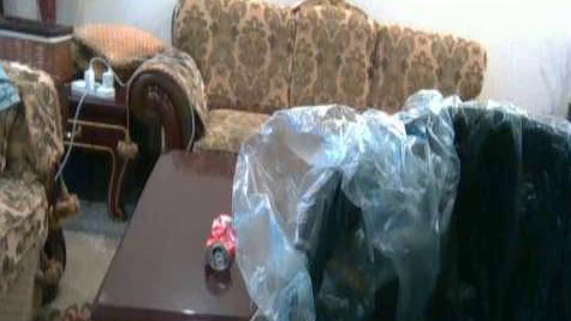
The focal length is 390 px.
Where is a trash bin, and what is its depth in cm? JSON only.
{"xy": [465, 235], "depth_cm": 23.5}
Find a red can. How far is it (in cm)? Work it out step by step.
Position in the image: (222, 241)
Opposite edges: (220, 215), (220, 271)
Apparent size = 271 − 215 = 56 px
True size ≈ 13.1 cm
Distance from the camera = focal length × true size / apparent size = 390 × 13.1 / 56 = 91.2 cm
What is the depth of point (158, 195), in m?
1.18
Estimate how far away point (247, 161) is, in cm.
22.8
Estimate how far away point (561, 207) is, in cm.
22.5
